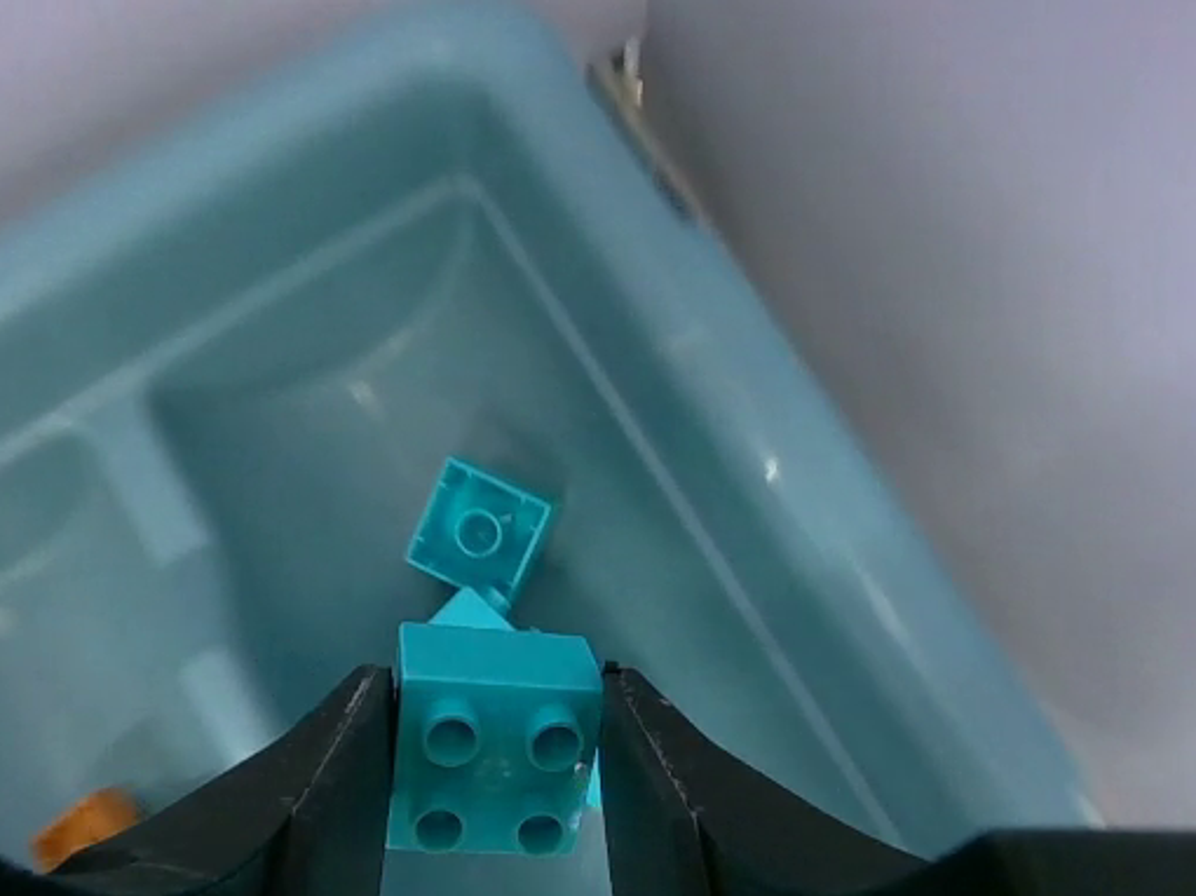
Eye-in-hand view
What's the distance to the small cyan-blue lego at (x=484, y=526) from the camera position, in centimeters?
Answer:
Maybe 24.5 cm.
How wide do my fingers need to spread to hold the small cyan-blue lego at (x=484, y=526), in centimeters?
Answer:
I'd say 3.2 cm.
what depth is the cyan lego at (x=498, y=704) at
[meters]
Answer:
0.134 m from the camera.
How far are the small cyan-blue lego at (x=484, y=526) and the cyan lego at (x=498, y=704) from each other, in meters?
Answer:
They're about 0.114 m apart.
